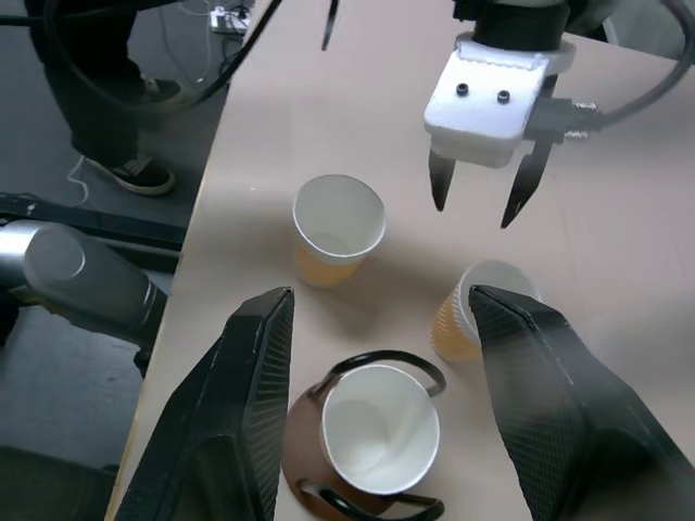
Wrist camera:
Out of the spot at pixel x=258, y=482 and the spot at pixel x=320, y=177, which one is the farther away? Depth comparison of the spot at pixel x=258, y=482 and the spot at pixel x=320, y=177: the farther is the spot at pixel x=320, y=177.
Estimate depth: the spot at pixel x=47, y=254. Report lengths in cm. From where the picture was taken, the spot at pixel x=47, y=254 is about 40.8 cm away.
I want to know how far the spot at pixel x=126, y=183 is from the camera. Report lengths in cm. The spot at pixel x=126, y=183 lies at roughly 118.9 cm from the camera.
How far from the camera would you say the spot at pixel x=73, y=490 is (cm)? In this image, the depth of the spot at pixel x=73, y=490 is roughly 45.3 cm.
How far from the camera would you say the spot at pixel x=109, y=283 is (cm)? The photo places the spot at pixel x=109, y=283 at a depth of 47.4 cm.
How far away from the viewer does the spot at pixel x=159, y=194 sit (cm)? From where the picture was taken, the spot at pixel x=159, y=194 is about 124.0 cm away.
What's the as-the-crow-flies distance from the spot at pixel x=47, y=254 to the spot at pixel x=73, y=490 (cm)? From the spot at pixel x=47, y=254 to the spot at pixel x=73, y=490 it is 25.6 cm.
